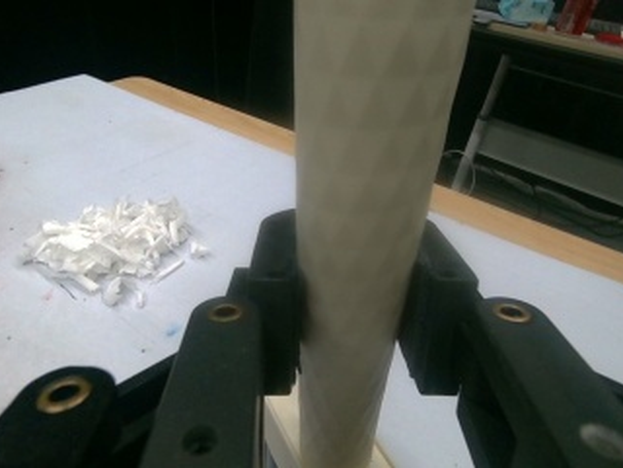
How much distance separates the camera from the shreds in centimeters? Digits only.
33.2
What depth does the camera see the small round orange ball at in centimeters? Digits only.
Not found.
